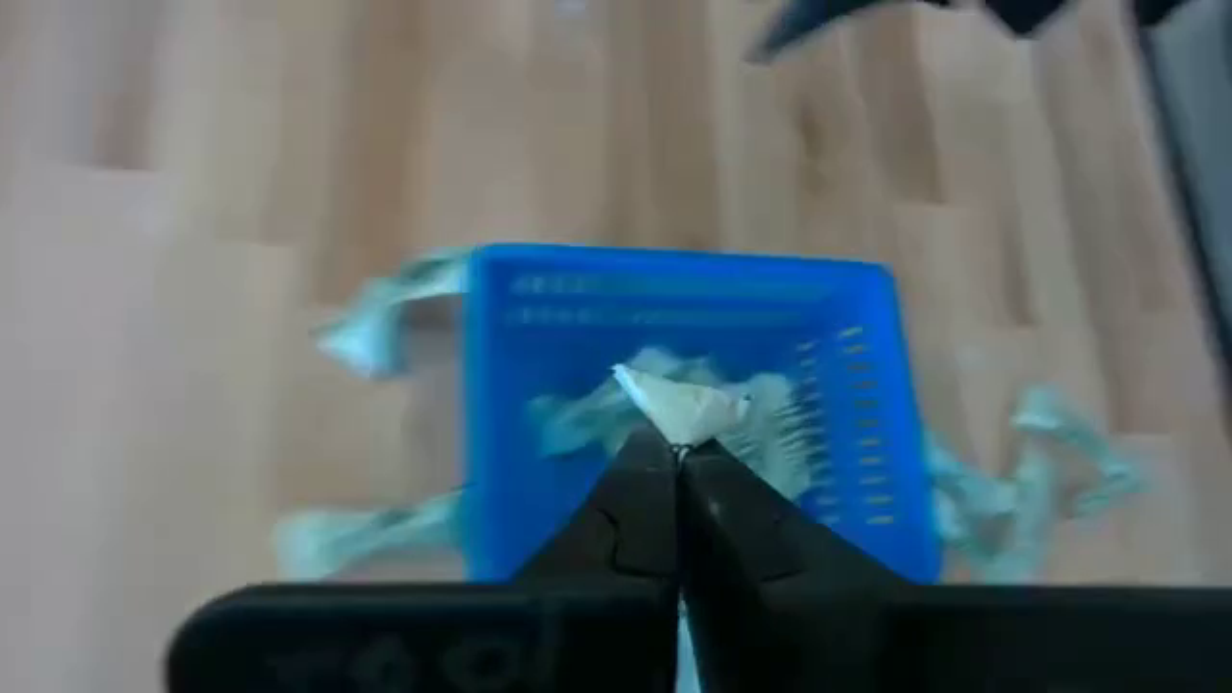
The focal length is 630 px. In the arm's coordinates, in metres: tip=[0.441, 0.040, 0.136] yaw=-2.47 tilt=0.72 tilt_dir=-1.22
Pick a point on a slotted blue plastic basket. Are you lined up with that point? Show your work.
Slotted blue plastic basket: pixel (790, 316)
Spot straight below the gripper: (559, 513)
Gap right in the image ≈ 0.087 m
Gap up in the image ≈ 0.077 m
Image right, in the arm's axes = (cos(yaw), sin(yaw)) = (cos(-2.47), sin(-2.47)) = (-0.783, -0.622)
Image up, in the arm's axes = (-sin(yaw), cos(yaw)) = (0.622, -0.783)
Move = gap right × image right + gap up × image up = 0.087 × (-0.783, -0.622) + 0.077 × (0.622, -0.783) = (-0.020, -0.114) m
Goal = tip + move = (0.441, 0.040) + (-0.020, -0.114) = (0.421, -0.074) m
Length of the move = √((-0.020)² + (-0.114)²) = 0.116 m
Lined up (within 0.02 m)? 0.116 ≥ 0.02, so no
